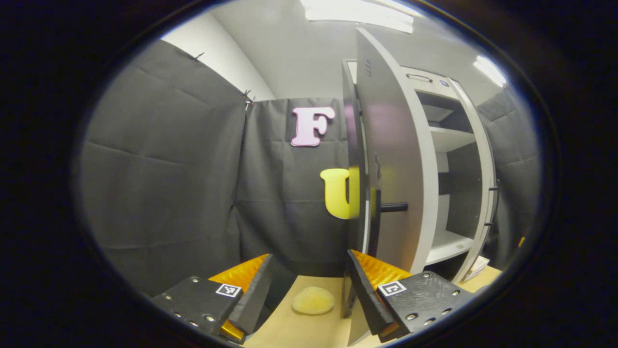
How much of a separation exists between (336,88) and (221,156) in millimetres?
2673

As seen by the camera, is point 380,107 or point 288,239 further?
point 288,239

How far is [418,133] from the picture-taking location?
0.345 feet

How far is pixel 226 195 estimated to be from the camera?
829 mm

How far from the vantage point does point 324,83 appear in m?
2.367

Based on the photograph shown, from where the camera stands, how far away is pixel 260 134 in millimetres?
1024

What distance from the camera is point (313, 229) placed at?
0.864 m

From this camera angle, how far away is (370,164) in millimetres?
351

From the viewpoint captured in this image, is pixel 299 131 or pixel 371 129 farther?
pixel 299 131

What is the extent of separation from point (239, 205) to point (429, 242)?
97.9 centimetres

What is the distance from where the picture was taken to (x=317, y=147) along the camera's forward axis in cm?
98.4

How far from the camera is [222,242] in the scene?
28.02 inches

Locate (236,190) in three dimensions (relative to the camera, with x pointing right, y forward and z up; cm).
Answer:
(-47.1, 92.9, -10.7)

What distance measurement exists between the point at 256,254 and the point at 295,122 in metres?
1.062

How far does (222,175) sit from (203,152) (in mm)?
200

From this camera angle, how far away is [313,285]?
0.708 m

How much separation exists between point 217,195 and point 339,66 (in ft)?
8.614

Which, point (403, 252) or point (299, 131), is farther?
point (299, 131)

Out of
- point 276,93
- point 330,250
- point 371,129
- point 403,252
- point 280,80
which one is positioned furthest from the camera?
point 276,93

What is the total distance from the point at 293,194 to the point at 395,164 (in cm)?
77.5

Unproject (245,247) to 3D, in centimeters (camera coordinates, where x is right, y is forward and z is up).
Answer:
(-40.5, 84.1, -51.9)

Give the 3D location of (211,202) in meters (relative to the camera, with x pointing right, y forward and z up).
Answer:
(-0.525, 0.712, -0.160)

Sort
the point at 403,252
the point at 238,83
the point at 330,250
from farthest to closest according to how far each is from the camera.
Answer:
the point at 238,83, the point at 330,250, the point at 403,252
